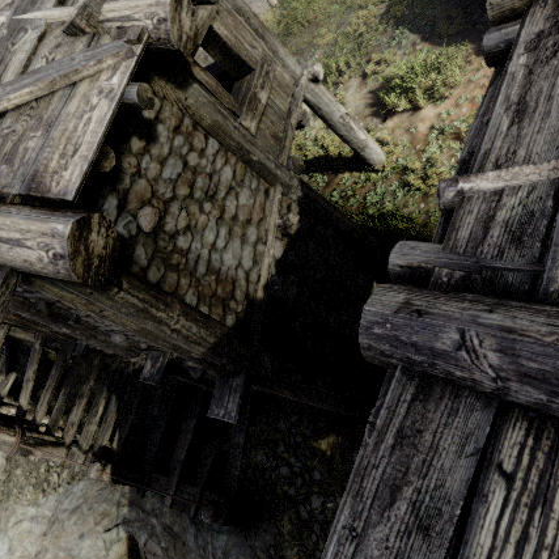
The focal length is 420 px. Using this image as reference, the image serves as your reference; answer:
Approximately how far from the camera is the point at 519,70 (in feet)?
7.54

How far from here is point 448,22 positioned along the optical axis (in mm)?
9584

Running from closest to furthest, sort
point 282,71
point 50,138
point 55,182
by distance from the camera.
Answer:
point 55,182 → point 50,138 → point 282,71

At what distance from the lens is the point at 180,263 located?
15.3 feet

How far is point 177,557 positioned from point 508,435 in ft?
29.4

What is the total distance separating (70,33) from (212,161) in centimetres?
211

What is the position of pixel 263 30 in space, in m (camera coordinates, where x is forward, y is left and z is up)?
(6.22, 0.25, 3.92)

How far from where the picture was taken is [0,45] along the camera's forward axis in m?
4.02

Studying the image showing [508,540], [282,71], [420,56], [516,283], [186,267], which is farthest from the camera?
[420,56]

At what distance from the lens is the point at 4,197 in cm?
332

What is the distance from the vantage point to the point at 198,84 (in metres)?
5.24

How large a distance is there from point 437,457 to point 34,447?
8.45m

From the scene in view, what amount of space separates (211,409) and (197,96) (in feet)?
12.6

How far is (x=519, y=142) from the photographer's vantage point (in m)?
2.12

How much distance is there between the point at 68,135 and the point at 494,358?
3581 millimetres

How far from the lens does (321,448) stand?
7.64 metres

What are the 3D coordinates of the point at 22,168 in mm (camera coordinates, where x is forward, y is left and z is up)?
(3402, 2289, 996)

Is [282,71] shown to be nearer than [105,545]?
Yes

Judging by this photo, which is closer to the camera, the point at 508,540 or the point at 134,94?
the point at 508,540

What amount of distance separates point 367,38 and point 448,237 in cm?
1104

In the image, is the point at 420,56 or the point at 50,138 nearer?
the point at 50,138

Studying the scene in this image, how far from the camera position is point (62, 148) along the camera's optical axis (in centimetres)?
341

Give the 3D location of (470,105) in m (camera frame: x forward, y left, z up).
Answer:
(8.51, -3.73, 3.50)
